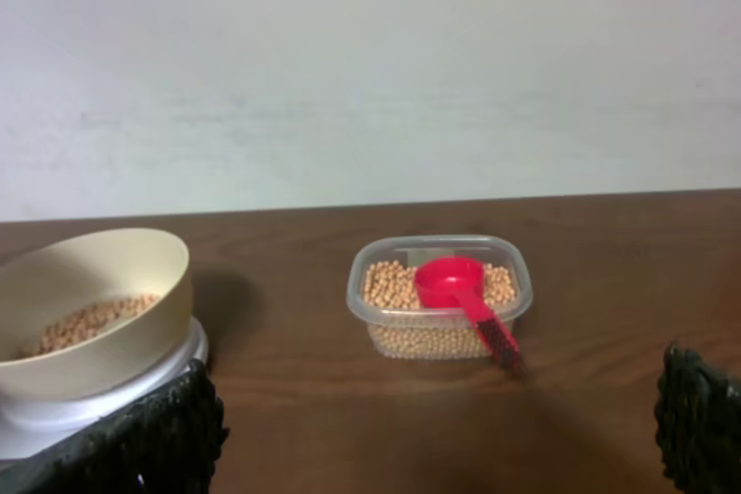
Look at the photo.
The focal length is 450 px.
In the wrist camera's image, what's the vertical gap between the scale at 34,424 and the gripper's pointing direction (inches)? A rough figure will do.
Answer:
7 down
fingers to the bowl at 100,266 how far
(Unit: inches) A rough figure will do. Digits only.
Answer:
17
How far forward of the tool tip is the scale at 34,424, along the tool axis (inches)? A rough figure will do. Digits only.
Answer:
7
Determine the left-right offset of the scale at 34,424 from the fingertips. (Unit: inches) A rough figure will do.
Answer:
11 to the left
Suppose you drive the end effector forward by 29 in. Would you still come up short of the scoop at 449,279?
Answer:
No.
Do I correct left or right to get aligned with the scoop at 449,279?
Answer:
right
